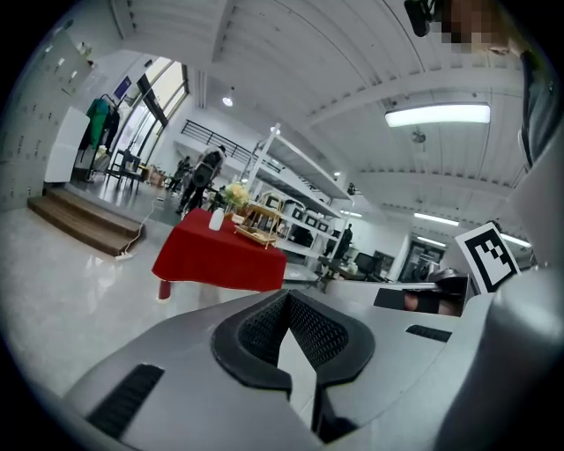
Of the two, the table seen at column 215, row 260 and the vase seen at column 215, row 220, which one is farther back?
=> vase
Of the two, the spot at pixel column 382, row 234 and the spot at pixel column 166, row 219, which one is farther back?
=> spot at pixel column 382, row 234
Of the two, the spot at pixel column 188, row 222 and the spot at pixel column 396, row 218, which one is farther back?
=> spot at pixel column 396, row 218
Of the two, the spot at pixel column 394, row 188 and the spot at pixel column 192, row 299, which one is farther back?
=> spot at pixel column 394, row 188
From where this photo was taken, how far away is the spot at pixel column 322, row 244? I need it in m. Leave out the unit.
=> 2.82
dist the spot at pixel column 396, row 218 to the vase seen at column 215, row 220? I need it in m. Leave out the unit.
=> 6.12
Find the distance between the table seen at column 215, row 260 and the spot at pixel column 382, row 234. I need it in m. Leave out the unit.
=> 5.91
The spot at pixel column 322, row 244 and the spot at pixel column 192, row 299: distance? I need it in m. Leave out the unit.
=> 2.49
